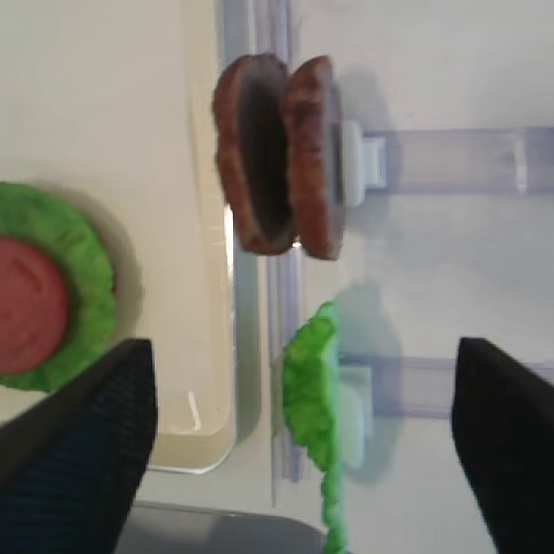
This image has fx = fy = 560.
Query: For the next grasp on the tomato slice near (0, 294), shift left or shift right?
Result: left
Query: How far does the camera sit from the tomato slice near (0, 294)? I need it in mm.
Result: 310 mm
